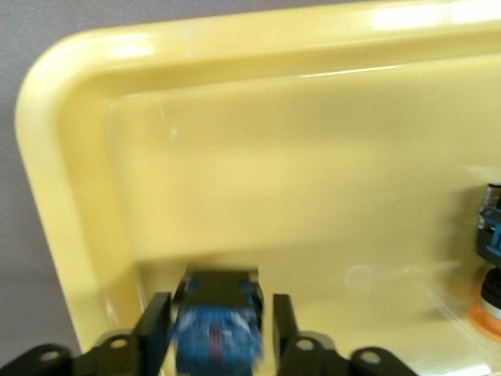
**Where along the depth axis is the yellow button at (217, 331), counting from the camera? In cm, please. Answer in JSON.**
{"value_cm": 14.0}

